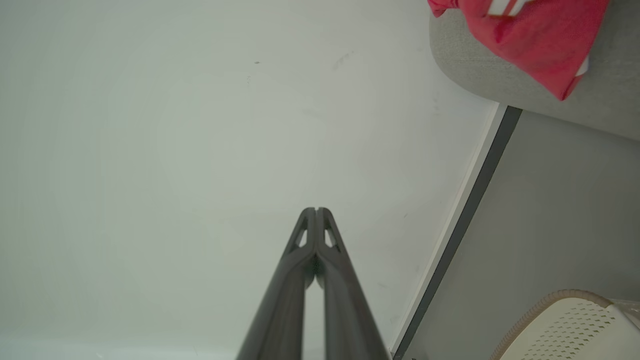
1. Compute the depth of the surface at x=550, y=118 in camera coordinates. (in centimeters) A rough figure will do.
It's about 48 centimeters away.
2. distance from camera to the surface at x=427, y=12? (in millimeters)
Roughly 442 millimeters from the viewpoint.
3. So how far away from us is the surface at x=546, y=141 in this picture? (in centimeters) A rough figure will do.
Looks like 49 centimeters.
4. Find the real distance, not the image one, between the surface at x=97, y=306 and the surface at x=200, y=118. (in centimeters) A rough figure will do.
The distance is about 77 centimeters.
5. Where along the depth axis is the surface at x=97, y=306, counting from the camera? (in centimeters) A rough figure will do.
Roughly 79 centimeters.
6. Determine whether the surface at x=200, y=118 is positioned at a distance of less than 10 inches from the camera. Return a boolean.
false
